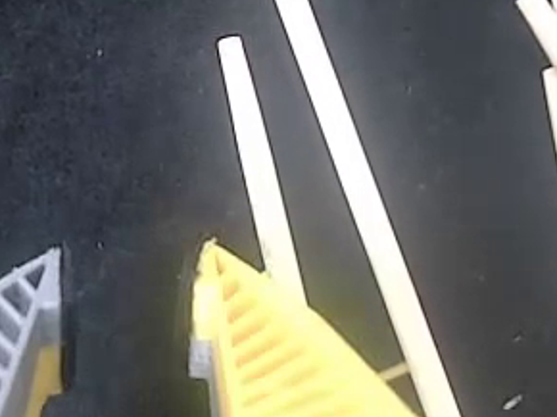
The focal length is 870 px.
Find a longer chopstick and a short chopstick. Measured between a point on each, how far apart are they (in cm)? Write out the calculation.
Longer chopstick: pixel (315, 87), depth ~ 16.2 cm
Short chopstick: pixel (256, 154), depth ~ 15.9 cm
Offset across the image ~ 1.7 cm
Depth offset = 16.2 - 15.9 = 0.3 cm
Total distance = sqrt(offset across the image**2 + depth offset**2) = sqrt(1.7**2 + 0.3**2) = 1.7 cm
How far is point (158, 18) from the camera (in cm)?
16.4
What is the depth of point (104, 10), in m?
0.164
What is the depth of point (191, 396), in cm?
15.1
